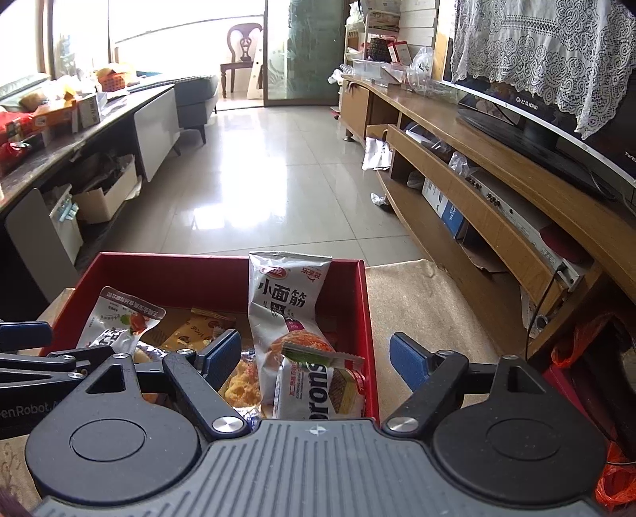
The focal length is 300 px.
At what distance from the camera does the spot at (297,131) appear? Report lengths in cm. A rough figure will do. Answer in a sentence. The distance from the camera to the spot at (297,131) is 166 centimeters.
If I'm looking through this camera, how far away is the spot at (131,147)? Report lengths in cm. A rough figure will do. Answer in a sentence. The camera sees the spot at (131,147) at a depth of 78 centimeters.
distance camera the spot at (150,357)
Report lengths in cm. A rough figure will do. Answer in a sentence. Relative to the camera, the spot at (150,357) sits at a depth of 20 centimeters.
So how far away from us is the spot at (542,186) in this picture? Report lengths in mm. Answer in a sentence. In this image, the depth of the spot at (542,186) is roughly 350 millimeters.
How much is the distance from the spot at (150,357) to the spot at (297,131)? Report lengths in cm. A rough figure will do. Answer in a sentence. Measured in 3D, the distance from the spot at (150,357) to the spot at (297,131) is 171 centimeters.
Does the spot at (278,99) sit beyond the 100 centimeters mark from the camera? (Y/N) Y.
